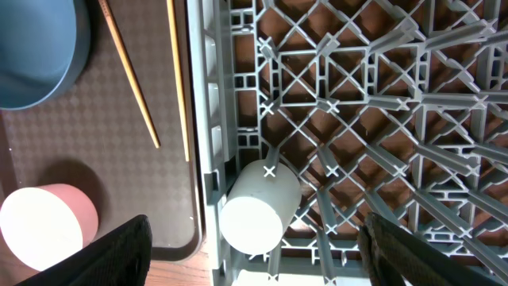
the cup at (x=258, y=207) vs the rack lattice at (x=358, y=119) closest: the cup
